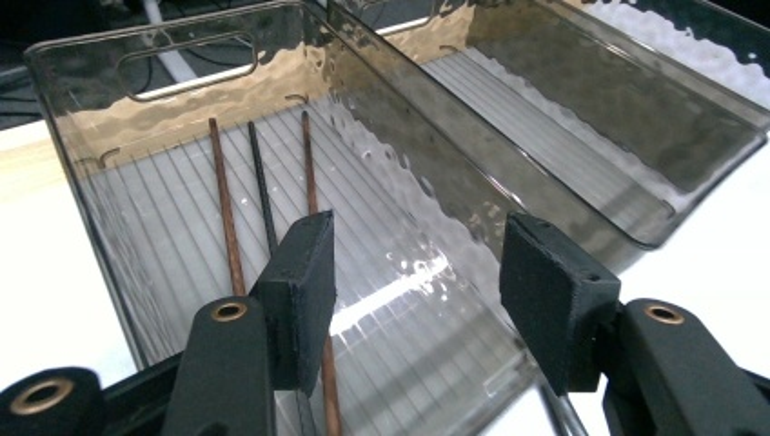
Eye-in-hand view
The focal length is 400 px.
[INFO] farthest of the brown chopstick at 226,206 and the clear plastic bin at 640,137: The clear plastic bin
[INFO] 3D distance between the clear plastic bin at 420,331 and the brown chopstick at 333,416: 2.4 in
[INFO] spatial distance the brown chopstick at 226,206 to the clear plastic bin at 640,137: 12.1 in
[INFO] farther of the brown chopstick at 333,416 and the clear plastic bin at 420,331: The clear plastic bin
